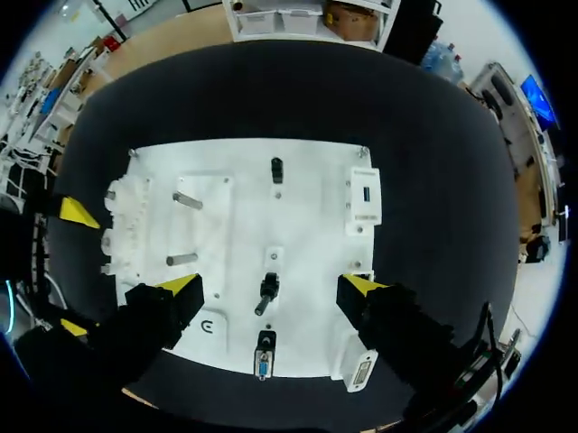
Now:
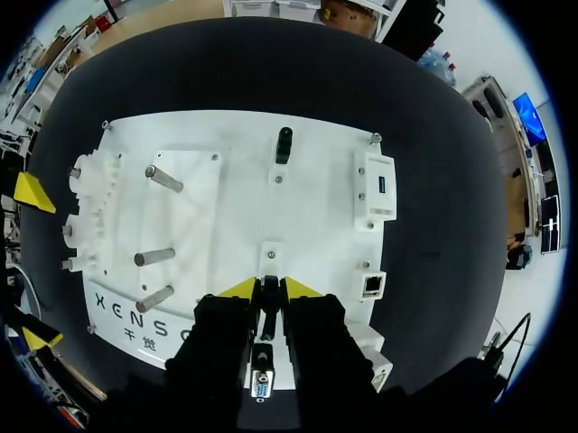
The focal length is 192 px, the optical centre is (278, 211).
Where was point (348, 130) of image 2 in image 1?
[338, 147]
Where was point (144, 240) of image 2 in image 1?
[172, 248]
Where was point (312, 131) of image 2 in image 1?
[306, 151]
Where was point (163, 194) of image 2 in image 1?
[186, 211]
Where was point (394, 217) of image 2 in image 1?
[379, 222]
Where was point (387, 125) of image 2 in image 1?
[381, 135]
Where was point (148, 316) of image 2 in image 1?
hidden
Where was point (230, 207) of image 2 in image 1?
[241, 220]
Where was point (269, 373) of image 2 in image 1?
[269, 352]
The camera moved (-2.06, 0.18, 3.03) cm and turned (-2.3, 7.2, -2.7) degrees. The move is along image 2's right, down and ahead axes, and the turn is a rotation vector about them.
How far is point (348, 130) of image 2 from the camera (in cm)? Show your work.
In image 1: (338, 147)
Lens distortion: too large to triangulate
Depth by eye ≈ 14.9 cm
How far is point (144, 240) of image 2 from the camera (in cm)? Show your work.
In image 1: (172, 248)
Lens distortion: too large to triangulate
Depth by eye ≈ 12.4 cm
